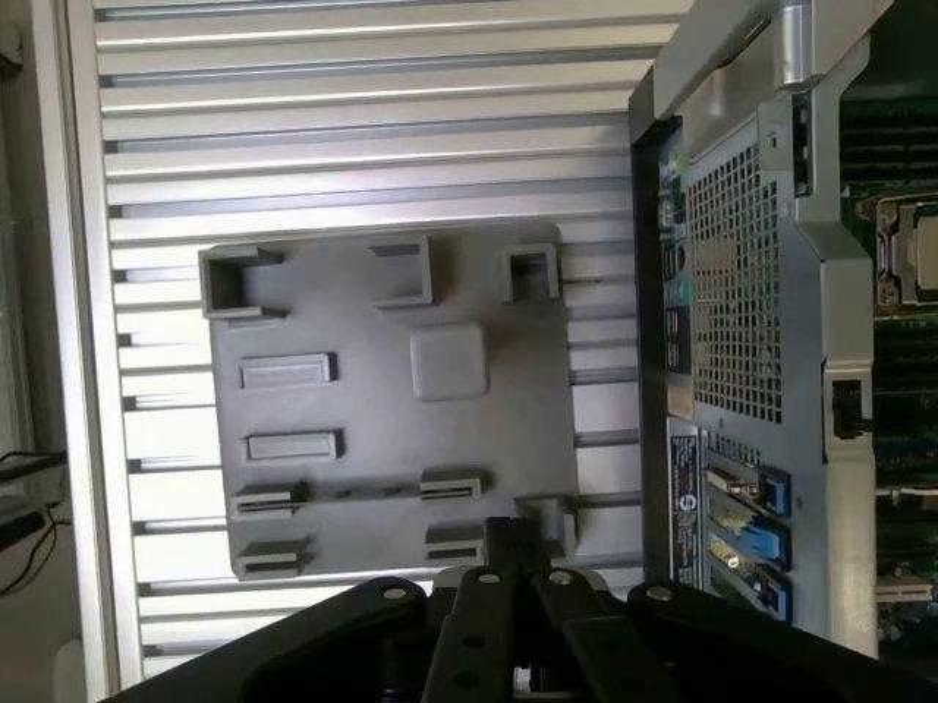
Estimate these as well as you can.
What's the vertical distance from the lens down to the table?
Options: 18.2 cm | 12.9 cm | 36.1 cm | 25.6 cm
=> 36.1 cm
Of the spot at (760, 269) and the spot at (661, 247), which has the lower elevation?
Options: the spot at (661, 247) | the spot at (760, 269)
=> the spot at (661, 247)
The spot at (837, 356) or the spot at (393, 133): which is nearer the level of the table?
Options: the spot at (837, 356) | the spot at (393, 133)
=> the spot at (393, 133)
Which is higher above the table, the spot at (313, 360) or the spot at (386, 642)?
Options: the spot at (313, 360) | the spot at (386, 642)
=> the spot at (386, 642)
